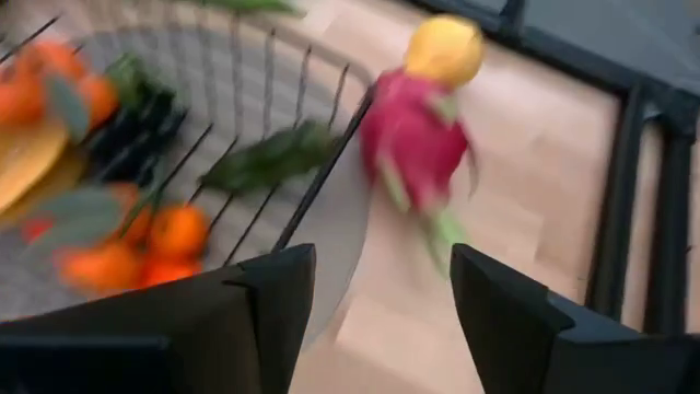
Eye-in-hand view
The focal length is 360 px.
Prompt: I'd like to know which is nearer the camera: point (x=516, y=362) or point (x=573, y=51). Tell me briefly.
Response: From the camera's viewpoint, the closer of point (x=516, y=362) and point (x=573, y=51) is point (x=516, y=362).

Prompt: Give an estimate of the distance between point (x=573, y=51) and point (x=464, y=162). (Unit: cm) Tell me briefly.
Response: The straight-line distance between point (x=573, y=51) and point (x=464, y=162) is 21.8 cm.

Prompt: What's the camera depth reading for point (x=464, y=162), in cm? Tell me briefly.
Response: The z-distance from the camera to point (x=464, y=162) is 36.3 cm.

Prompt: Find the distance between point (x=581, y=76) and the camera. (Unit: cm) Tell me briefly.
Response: Point (x=581, y=76) has a depth from the camera of 42.2 cm.

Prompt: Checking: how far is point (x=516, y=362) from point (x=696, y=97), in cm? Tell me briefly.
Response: The distance of point (x=516, y=362) from point (x=696, y=97) is about 52.5 cm.

